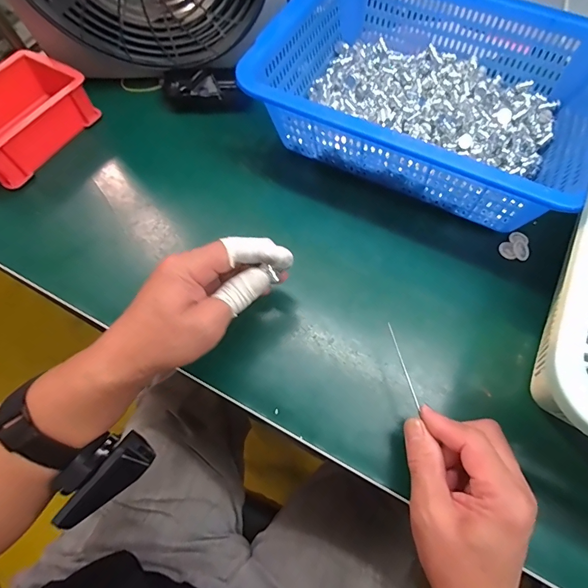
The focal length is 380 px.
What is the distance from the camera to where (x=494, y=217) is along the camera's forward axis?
366 mm

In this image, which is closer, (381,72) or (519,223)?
(519,223)

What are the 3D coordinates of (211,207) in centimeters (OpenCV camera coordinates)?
(-9.5, -10.2, 45.0)

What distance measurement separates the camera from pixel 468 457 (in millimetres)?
251

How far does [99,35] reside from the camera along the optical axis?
1.491ft

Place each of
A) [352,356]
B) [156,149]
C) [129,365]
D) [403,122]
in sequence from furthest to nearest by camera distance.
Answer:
[156,149] → [403,122] → [352,356] → [129,365]

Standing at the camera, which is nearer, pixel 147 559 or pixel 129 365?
pixel 129 365

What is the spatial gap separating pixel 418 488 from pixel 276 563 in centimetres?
29.9

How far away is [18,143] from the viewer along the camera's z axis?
1.377 feet

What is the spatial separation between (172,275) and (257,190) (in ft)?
0.69

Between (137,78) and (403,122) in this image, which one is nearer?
(403,122)

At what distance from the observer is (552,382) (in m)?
0.23

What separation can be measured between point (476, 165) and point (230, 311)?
0.23 metres

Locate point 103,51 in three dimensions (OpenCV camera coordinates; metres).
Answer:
(-0.231, -0.298, 0.477)

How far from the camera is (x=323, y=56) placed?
0.47 meters

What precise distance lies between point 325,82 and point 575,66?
287mm

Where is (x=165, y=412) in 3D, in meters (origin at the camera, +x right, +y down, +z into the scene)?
(-0.165, 0.154, 0.518)

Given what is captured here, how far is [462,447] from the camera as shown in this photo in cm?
25.6

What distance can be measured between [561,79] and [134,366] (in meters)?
0.54

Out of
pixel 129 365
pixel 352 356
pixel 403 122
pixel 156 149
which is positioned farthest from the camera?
pixel 156 149

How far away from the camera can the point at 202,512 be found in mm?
497

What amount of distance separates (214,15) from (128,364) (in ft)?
1.45

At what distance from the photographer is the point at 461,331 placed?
14.49 inches
